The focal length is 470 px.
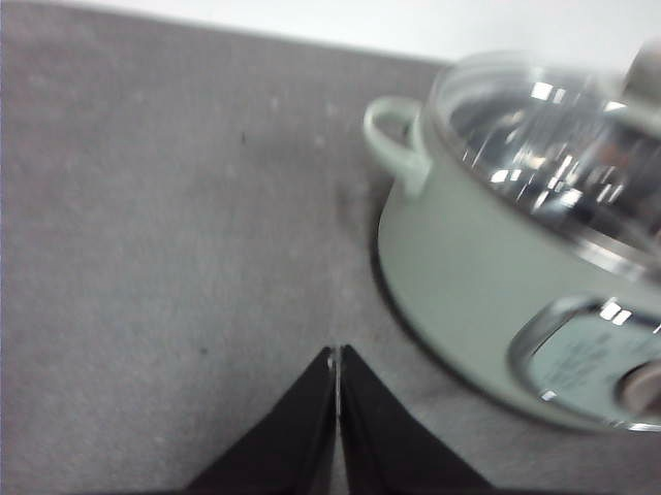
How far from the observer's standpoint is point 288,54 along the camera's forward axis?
63.4 centimetres

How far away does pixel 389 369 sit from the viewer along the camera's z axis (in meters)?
0.301

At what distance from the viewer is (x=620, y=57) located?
75.6 centimetres

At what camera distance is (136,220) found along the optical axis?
0.358 meters

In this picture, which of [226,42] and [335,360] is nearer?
[335,360]

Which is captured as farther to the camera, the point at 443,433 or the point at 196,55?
the point at 196,55

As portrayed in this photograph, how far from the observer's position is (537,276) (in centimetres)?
21.6

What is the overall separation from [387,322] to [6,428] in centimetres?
22.5

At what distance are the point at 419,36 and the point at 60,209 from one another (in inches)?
21.99

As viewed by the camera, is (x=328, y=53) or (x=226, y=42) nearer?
(x=226, y=42)

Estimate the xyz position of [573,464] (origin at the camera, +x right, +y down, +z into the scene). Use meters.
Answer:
(0.134, 0.127, 0.274)

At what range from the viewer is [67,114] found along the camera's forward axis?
1.437 ft

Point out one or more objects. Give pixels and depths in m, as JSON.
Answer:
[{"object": "steamer", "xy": [485, 279], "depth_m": 0.236}]

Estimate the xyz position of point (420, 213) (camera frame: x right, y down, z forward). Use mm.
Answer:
(44, -19, 270)

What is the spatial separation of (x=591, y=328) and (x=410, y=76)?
1.712ft

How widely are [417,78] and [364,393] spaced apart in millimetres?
633

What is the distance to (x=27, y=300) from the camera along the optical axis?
29.1 centimetres

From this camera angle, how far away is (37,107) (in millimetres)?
438
